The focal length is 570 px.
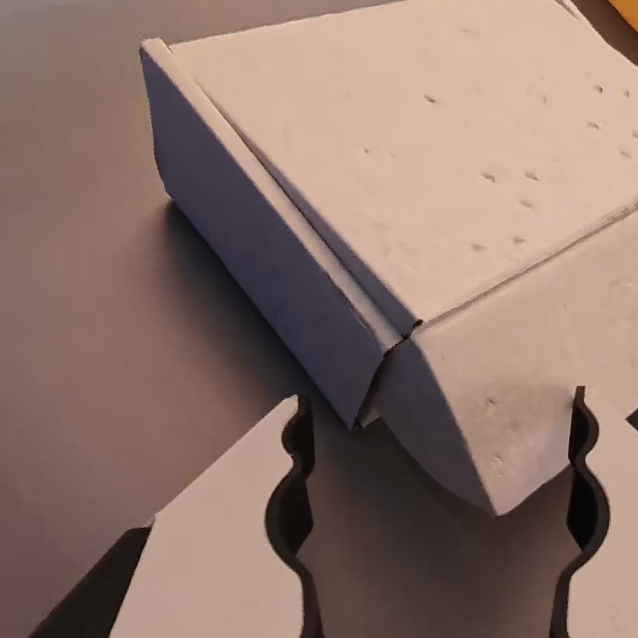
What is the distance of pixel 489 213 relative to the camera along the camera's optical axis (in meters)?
0.16

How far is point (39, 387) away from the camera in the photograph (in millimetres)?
179

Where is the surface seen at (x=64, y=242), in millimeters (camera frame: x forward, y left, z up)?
(207, 74, 19)

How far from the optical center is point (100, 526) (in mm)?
159

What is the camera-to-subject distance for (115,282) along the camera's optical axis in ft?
0.66

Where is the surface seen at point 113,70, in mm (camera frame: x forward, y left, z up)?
(251, 67, 83)

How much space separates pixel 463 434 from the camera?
13.0 centimetres

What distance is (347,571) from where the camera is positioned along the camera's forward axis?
0.16 meters

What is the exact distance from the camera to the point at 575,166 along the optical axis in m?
0.17

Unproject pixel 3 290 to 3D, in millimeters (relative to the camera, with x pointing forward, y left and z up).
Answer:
(195, 87, 4)

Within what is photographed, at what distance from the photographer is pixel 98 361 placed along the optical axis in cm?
18.6

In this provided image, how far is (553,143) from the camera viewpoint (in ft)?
0.58
